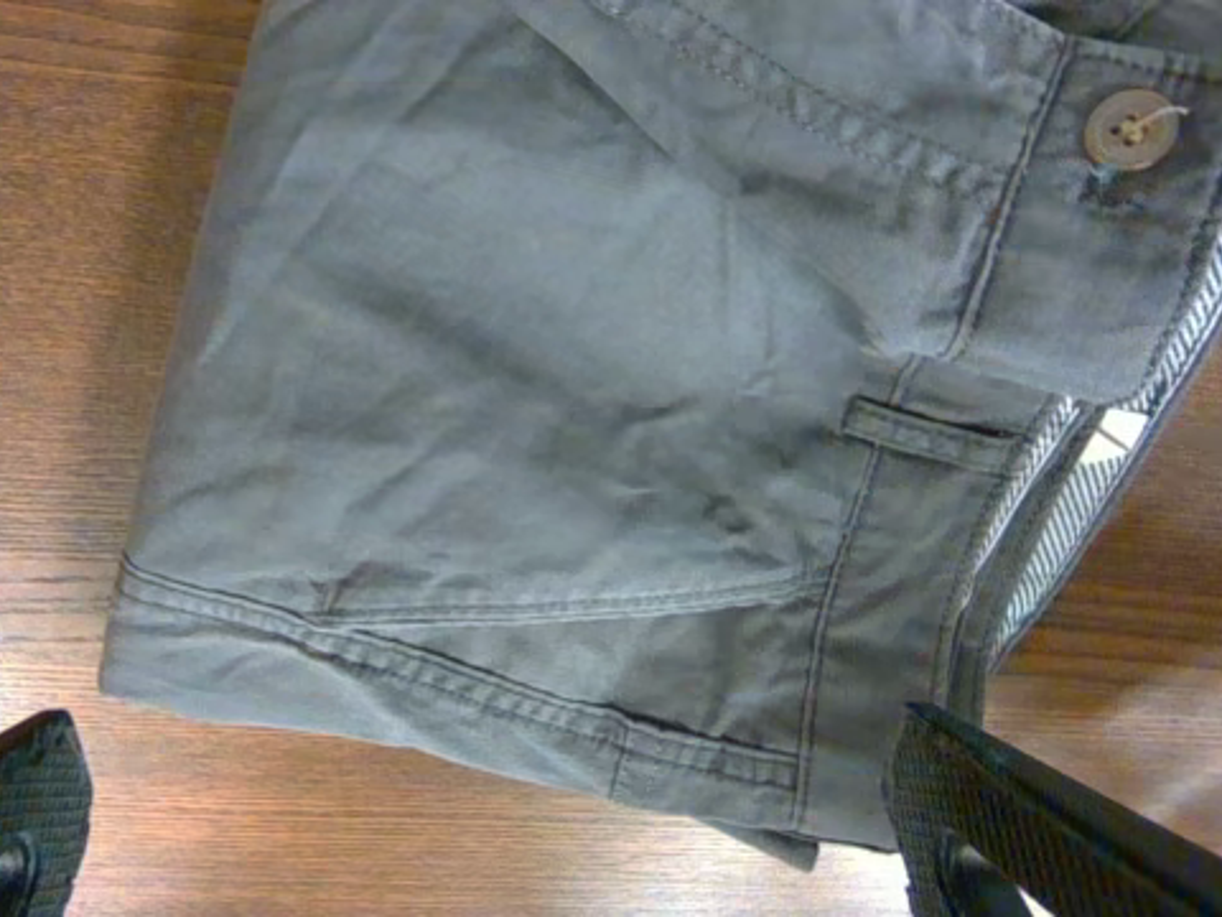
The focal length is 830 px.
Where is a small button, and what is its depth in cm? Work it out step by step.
Location: (1129, 123)
Edges: (1094, 112), (1169, 150)
Span in the image = √((1169 − 1094)² + (150 − 112)²) = 84 px
Real span ≈ 1.6 cm
Distance from the camera = focal length × real span / span in the image = 830 × 1.6 / 84 = 15.8 cm
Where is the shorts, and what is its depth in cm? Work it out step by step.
Location: (596, 380)
Edges: (204, 230), (1142, 455)
Span in the image = √((1142 − 204)² + (455 − 230)²) = 965 px
Real span ≈ 26.1 cm
Distance from the camera = focal length × real span / span in the image = 830 × 26.1 / 965 = 22.4 cm
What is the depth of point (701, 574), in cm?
23.9
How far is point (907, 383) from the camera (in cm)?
22.7
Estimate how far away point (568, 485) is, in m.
0.231
